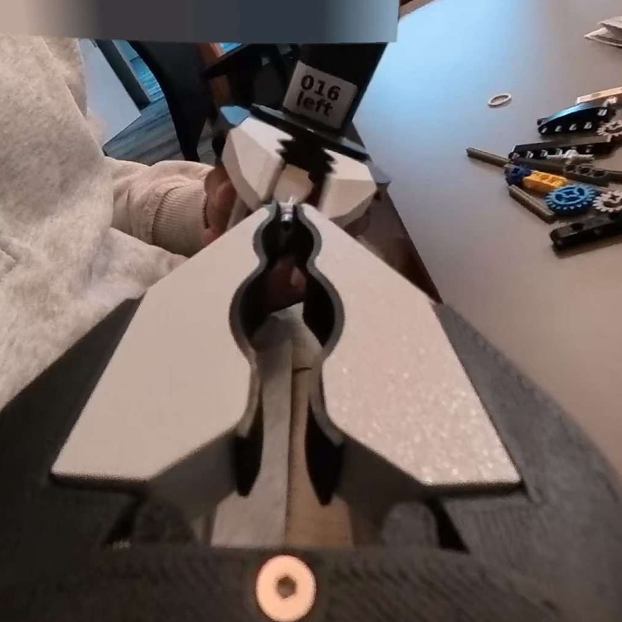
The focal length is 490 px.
Let me know the depth of the surface at <432, 462>. 7.0 centimetres.
Of the surface at <18, 340> and the surface at <346, 163>, which is a longer way from the camera? The surface at <346, 163>.
What's the camera depth reading for the surface at <131, 78>? 437.9 centimetres.
Let me know the depth of the surface at <56, 169>. 23.2 centimetres.
